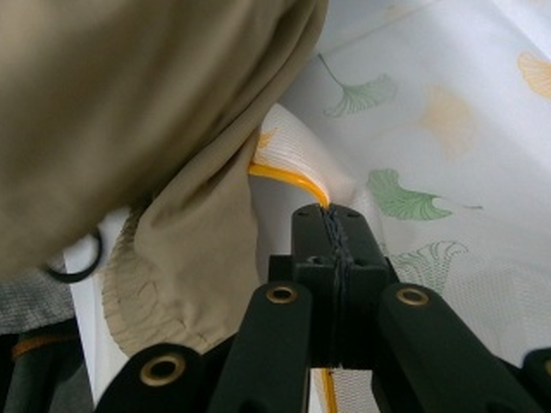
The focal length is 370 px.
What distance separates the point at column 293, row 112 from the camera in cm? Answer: Somewhere near 24.9 centimetres.
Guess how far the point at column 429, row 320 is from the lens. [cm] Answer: Close to 6.3 centimetres.
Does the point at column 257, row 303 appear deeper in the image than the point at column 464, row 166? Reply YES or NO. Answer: NO
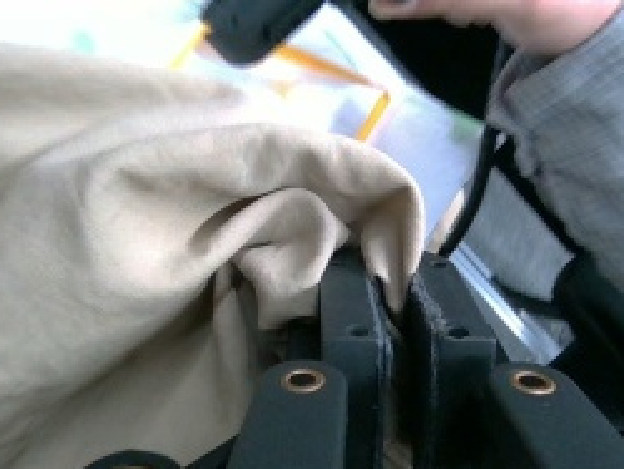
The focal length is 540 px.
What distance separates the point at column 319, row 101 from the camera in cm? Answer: Somewhere near 39.5 centimetres.
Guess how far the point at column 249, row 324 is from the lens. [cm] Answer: Close to 12.2 centimetres.
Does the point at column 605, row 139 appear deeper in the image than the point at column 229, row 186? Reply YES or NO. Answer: YES
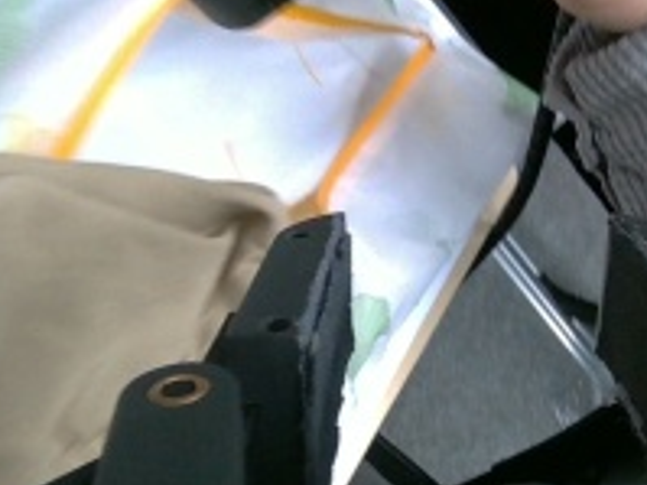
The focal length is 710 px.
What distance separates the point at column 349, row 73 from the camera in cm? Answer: Somewhere near 38.7 centimetres.
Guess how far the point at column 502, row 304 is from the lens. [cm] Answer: Close to 155.6 centimetres.
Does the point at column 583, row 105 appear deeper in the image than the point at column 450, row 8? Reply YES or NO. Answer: NO
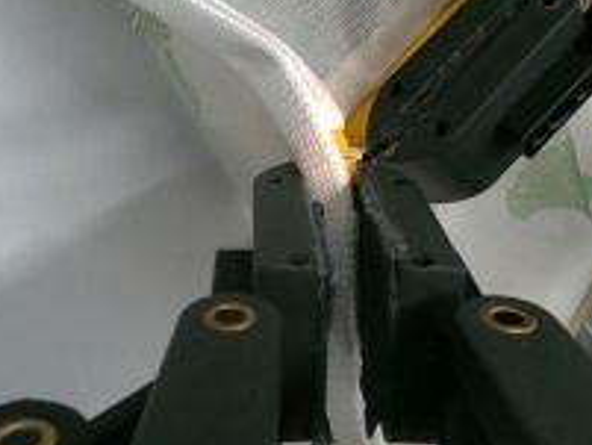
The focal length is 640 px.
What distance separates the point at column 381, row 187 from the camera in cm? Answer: Somewhere near 9.3 centimetres.
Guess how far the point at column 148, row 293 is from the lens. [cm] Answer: Close to 14.6 centimetres.
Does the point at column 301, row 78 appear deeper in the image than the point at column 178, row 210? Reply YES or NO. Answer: NO
